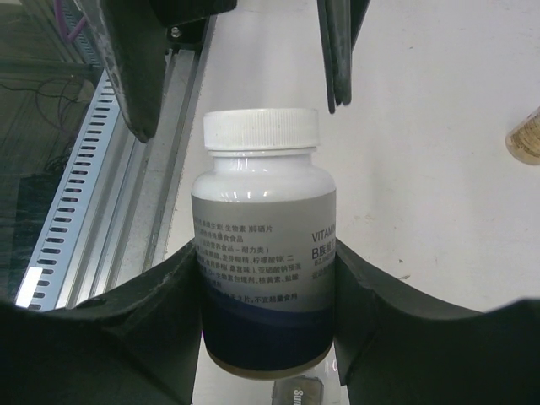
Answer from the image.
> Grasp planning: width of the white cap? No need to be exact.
11 mm
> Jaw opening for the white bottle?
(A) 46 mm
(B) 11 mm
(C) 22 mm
(A)
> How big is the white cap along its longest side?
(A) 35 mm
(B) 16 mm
(A)
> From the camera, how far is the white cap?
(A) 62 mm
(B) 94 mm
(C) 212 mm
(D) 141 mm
(B)
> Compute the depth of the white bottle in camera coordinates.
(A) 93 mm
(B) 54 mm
(A)
